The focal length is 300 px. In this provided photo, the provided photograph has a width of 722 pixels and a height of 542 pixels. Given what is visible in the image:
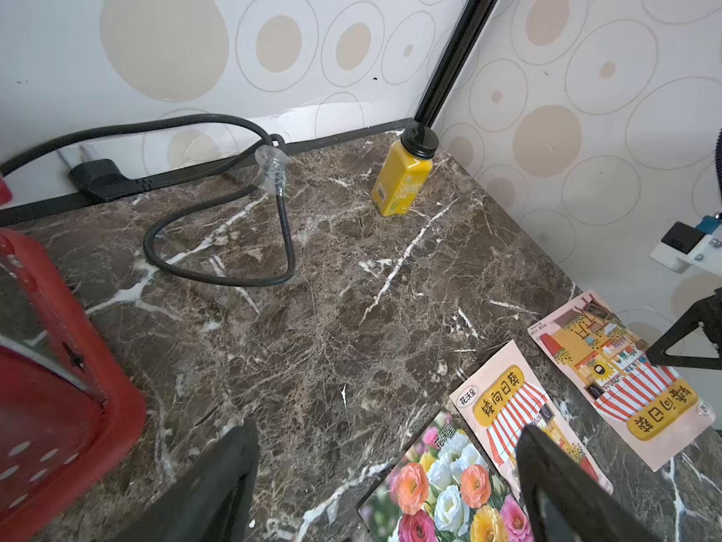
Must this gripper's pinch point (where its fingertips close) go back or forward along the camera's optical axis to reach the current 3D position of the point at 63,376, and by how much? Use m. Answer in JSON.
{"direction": "forward", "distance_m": 0.056}

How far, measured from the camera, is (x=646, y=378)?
32.3 cm

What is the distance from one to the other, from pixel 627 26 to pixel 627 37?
1.1 cm

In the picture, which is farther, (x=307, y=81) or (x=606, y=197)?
(x=606, y=197)

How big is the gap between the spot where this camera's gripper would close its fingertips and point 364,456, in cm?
18.5

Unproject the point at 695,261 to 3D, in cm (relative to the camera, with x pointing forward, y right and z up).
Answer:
(29.2, 35.3, 1.0)

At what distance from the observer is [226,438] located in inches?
3.46

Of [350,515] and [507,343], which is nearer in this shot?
[350,515]

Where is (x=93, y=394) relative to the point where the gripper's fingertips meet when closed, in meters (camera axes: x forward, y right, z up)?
(0.086, -0.156, -0.014)

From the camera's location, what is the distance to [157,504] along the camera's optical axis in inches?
2.67

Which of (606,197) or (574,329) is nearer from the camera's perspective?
(574,329)

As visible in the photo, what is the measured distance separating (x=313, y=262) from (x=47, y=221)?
0.222 m

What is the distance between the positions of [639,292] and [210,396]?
2.026 ft

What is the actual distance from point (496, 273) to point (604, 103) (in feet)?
0.916

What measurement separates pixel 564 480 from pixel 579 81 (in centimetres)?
54.3

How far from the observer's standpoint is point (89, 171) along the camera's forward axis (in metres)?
0.289

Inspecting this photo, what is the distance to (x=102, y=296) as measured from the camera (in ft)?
0.850

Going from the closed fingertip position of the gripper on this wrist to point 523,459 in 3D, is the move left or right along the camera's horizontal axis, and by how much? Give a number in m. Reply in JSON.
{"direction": "right", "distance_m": 0.041}

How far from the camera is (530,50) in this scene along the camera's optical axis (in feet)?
1.485

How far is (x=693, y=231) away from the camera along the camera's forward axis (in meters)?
0.296

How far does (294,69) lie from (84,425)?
0.388 m

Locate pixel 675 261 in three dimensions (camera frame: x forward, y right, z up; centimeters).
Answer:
(30.6, 34.6, 0.9)

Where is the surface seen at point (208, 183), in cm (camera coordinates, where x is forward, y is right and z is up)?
(34.6, -16.5, 8.9)

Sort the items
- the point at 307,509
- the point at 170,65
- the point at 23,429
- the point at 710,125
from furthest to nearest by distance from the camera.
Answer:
the point at 710,125, the point at 170,65, the point at 307,509, the point at 23,429

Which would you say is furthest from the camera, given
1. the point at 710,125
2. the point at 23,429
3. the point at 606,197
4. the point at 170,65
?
the point at 606,197

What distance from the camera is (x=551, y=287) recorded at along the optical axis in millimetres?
441

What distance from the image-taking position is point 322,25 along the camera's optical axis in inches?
14.65
